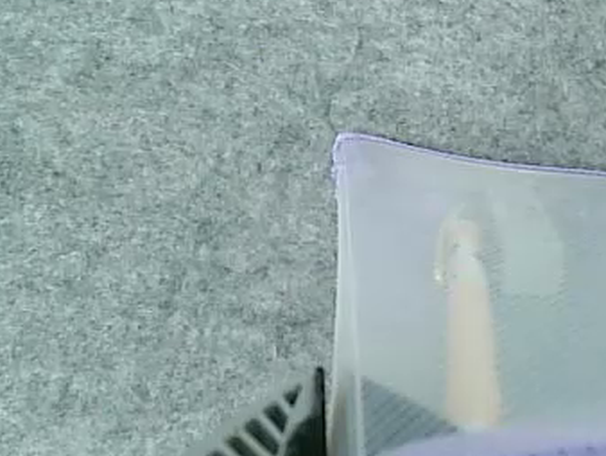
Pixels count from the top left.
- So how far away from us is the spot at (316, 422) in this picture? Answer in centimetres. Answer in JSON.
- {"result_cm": 12.5}
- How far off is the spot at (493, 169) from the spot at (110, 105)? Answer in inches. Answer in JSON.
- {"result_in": 5.3}
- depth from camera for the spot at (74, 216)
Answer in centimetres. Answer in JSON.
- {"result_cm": 28.1}
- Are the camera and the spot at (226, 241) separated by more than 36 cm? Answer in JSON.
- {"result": false}
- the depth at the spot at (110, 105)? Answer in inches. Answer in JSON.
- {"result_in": 11.5}
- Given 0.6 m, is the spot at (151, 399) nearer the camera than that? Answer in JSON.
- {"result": true}
